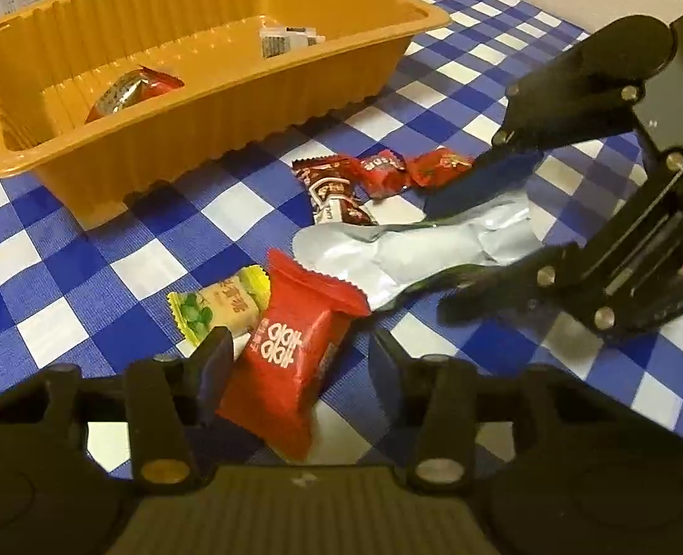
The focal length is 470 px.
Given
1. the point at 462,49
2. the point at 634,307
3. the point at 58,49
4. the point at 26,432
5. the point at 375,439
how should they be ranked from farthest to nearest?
the point at 462,49 → the point at 58,49 → the point at 375,439 → the point at 634,307 → the point at 26,432

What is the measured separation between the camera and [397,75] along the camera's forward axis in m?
0.322

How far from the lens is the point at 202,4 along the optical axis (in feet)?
1.075

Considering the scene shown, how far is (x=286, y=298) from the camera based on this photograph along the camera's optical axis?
0.528 feet

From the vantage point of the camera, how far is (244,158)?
9.94 inches

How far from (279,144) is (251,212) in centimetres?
5.5

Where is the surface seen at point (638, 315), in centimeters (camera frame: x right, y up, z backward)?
(9.5, -1.5, -12.8)

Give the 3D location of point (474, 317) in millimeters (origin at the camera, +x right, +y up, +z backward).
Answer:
(52, -16, -180)

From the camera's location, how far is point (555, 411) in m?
0.077

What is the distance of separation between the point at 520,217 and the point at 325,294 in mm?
97

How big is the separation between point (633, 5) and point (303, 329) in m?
0.513

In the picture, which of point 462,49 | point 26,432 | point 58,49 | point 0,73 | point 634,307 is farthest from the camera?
point 462,49

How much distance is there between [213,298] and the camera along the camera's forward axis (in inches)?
7.33

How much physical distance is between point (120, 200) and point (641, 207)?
23.5 centimetres

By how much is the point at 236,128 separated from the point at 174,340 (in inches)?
4.62

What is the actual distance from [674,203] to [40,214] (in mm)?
291

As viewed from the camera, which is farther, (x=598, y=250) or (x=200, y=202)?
(x=200, y=202)

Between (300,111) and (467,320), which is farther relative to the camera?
(300,111)

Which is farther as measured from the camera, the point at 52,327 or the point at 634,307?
the point at 52,327

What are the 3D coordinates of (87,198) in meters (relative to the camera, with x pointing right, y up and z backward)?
(-0.125, 0.037, -0.204)

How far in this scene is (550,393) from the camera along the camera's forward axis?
0.082 meters

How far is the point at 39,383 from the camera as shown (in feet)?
0.257

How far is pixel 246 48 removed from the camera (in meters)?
0.330
